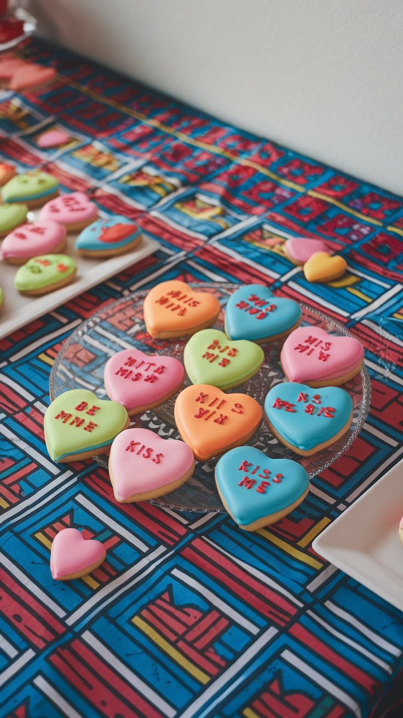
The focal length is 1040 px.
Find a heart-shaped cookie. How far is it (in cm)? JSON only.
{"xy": [259, 486], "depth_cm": 78.1}
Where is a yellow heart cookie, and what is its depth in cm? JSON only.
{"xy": [324, 267], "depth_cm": 101.9}
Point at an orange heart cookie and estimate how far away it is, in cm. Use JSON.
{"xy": [214, 419], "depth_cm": 82.6}
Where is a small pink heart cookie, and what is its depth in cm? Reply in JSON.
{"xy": [147, 465], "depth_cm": 80.1}
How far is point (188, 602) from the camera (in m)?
0.75
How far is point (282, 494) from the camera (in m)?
0.78
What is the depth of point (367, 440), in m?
0.86
